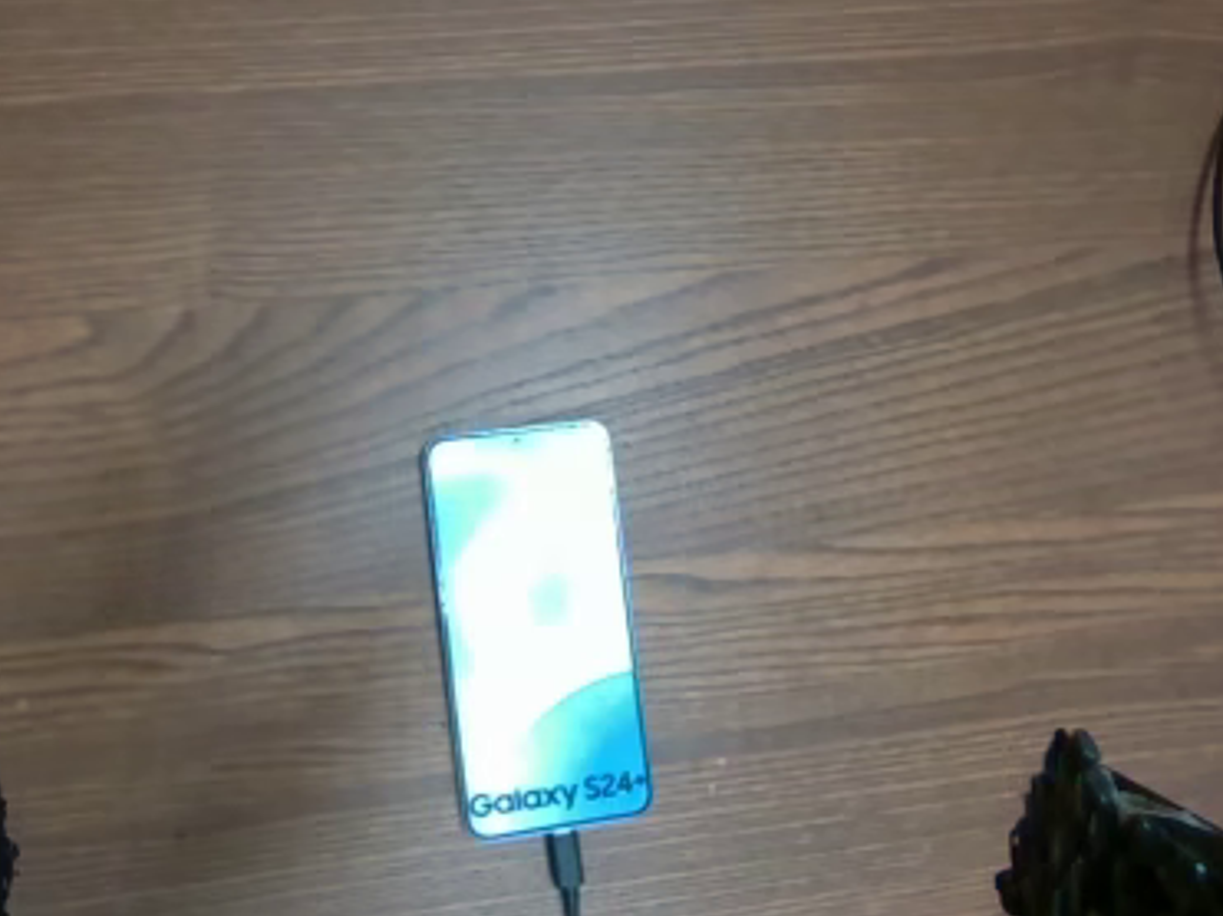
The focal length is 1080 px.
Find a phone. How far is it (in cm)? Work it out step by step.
Position in the image: (545, 706)
Endpoints: (513, 428), (559, 827)
Size in the image = √((559 − 513)² + (827 − 428)²) = 402 px
True size ≈ 15.8 cm
Distance from the camera = focal length × true size / size in the image = 1080 × 15.8 / 402 = 42.4 cm
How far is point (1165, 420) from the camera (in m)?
0.491
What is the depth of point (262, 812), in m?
0.409
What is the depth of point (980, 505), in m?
0.471
